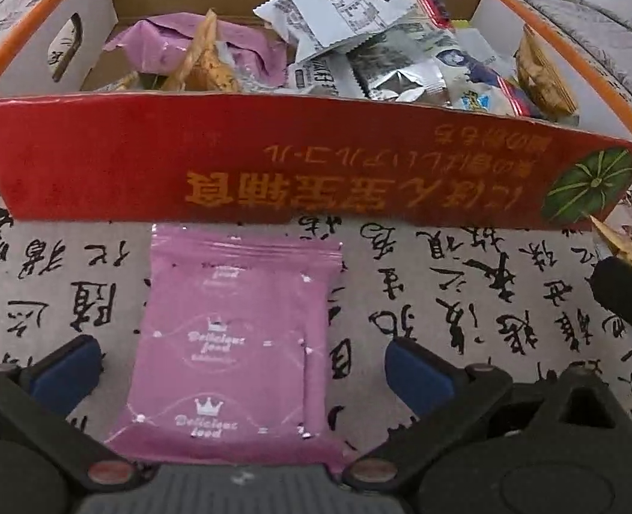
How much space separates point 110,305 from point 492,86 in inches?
7.31

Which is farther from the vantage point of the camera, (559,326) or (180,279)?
(559,326)

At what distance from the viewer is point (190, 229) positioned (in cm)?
16.9

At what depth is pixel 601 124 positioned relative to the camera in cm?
22.2

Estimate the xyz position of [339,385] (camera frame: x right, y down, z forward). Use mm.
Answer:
(9, 46, 157)

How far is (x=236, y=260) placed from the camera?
161 millimetres

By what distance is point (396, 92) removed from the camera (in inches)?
7.30

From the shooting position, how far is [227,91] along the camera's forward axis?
0.152 m

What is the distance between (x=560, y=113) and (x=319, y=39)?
0.133 m

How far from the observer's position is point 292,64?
202mm

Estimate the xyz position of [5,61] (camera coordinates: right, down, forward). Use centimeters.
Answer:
(-13.0, -8.3, 14.4)

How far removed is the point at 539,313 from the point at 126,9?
1.160ft

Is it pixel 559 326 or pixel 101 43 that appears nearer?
pixel 559 326

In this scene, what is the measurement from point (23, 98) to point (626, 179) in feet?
0.927

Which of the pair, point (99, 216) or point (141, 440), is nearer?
point (141, 440)

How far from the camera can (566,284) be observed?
206mm

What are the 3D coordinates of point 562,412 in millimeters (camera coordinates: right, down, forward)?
(50, 31, 76)

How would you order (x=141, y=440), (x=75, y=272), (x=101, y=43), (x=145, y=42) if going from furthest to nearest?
(x=101, y=43), (x=145, y=42), (x=75, y=272), (x=141, y=440)

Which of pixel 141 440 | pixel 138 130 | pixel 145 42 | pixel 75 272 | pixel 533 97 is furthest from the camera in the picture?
pixel 533 97

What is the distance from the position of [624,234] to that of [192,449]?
10.86 inches

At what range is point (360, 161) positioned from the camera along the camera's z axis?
0.169m

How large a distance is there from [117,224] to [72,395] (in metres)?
0.093

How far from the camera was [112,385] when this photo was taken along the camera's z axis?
0.140 meters
